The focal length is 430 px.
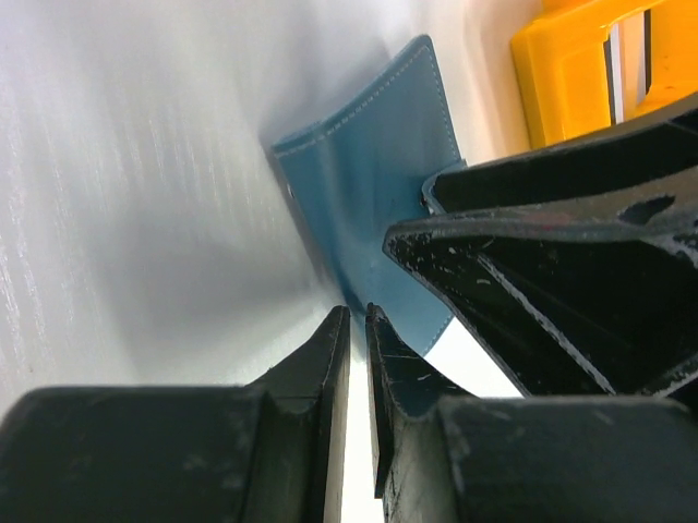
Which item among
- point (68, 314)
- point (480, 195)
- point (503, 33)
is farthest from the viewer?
point (503, 33)

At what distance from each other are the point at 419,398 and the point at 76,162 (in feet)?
0.310

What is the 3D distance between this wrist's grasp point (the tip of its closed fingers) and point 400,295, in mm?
23

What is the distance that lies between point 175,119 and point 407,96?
0.076 m

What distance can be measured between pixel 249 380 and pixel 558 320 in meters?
0.099

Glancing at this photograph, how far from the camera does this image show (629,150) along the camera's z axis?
11.6 centimetres

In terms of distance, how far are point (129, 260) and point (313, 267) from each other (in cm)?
6.1

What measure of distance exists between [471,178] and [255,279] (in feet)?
0.270

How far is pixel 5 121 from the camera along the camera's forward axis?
9.0cm

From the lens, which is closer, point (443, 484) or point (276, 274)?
point (443, 484)

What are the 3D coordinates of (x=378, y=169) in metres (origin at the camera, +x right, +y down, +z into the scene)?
(0.008, -0.032, 0.145)

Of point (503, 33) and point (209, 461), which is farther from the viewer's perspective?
point (503, 33)

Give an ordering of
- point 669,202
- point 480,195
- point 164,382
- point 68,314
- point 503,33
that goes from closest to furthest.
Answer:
point 669,202 → point 68,314 → point 164,382 → point 480,195 → point 503,33

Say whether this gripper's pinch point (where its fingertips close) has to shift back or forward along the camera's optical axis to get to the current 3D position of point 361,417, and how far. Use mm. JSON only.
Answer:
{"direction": "forward", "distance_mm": 37}

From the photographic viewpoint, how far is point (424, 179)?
0.160 meters

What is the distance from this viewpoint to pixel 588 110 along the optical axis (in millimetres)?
188

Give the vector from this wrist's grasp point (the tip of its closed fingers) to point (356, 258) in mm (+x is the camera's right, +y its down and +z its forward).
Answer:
(0, -20, -2)

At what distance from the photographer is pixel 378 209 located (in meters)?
0.149

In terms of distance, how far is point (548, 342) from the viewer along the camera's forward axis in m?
0.116

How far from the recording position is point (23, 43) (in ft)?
0.295

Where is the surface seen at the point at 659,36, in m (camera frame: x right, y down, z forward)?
(0.201, -0.149, 0.278)

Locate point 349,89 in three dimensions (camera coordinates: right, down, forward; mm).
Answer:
(-2, -60, 149)

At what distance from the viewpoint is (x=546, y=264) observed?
107 mm

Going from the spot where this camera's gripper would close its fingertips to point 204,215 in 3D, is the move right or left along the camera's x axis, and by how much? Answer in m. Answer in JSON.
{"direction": "left", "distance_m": 0.045}

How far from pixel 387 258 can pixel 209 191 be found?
0.066m

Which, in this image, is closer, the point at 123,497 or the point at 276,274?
the point at 123,497

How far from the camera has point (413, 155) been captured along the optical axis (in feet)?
0.505
